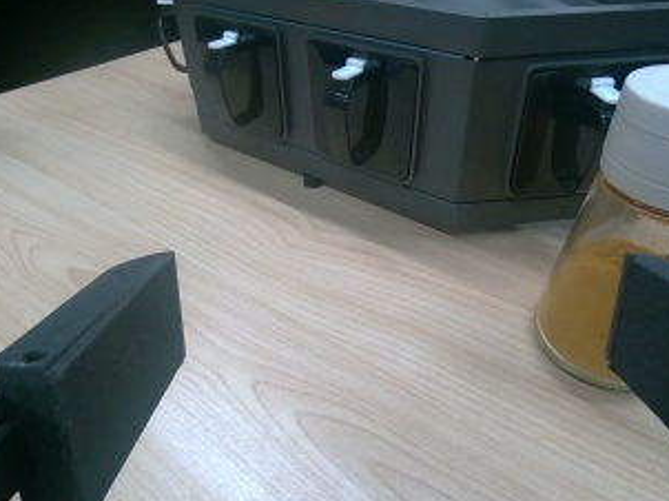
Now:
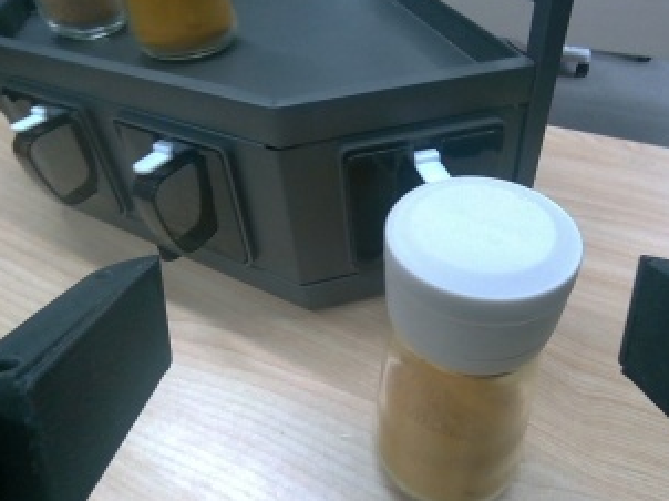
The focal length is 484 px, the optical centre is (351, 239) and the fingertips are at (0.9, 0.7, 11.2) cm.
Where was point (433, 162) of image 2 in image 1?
[608, 87]
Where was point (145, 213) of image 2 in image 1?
[329, 124]
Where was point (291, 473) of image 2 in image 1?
[455, 352]
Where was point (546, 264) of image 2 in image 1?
out of view
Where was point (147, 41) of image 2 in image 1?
out of view
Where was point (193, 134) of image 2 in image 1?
[388, 48]
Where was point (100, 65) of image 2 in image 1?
out of view
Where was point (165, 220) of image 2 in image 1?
[348, 128]
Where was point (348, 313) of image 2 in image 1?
[488, 241]
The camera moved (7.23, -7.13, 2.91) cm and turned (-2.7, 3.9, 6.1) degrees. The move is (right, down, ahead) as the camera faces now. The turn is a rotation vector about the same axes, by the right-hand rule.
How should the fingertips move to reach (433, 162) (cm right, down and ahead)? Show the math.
Match in image 1: (608, 87)
Lens distortion: small
Without the rotation = (608, 87) rotated by (2.7, -3.9, -6.1) degrees = (553, 42)
Shift in x = 553 − 433 = 120 px
Pixels from centre = 553 − 351 = 202 px
Depth = (focal length × move right − pixels from centre × move ahead) / shift = (484 × 7.23 − 202 × 2.91) / 120 = (3499.32 − 587.82) / 120 = 2911.5 / 120 = 24.3 cm
Right of the camera = (x − centre x) × depth / focal length = (433 − 351) × 24.3 / 484 = 4.1 cm
Down from the camera = (y − centre y) × depth / focal length = (162 − 239) × 24.3 / 484 = -3.9 cm
Offset = (right, down, depth) − fingertips = (4.1, -3.9, 24.3) − (0.9, 0.7, 11.2) = (3.2, -4.6, 13.1) cm
If I closed now, would that point be between the fingertips? no
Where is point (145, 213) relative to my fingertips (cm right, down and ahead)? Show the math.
Match in image 1: (329, 124)
Lens distortion: small
Without the rotation = (329, 124) rotated by (2.7, -3.9, -6.1) degrees = (282, 104)
Shift in x = 282 − 145 = 137 px
Pixels from centre = 282 − 351 = -69 px
Depth = (focal length × move right − pixels from centre × move ahead) / shift = (484 × 7.23 − (-69) × 2.91) / 137 = (3499.32 − (-200.79)) / 137 = 3700.11 / 137 = 27.0 cm
Right of the camera = (x − centre x) × depth / focal length = (145 − 351) × 27.0 / 484 = -11.5 cm
Down from the camera = (y − centre y) × depth / focal length = (213 − 239) × 27.0 / 484 = -1.5 cm
Offset = (right, down, depth) − fingertips = (-11.5, -1.5, 27.0) − (0.9, 0.7, 11.2) = (-12.4, -2.2, 15.8) cm
If I closed now, would that point be between the fingertips? no
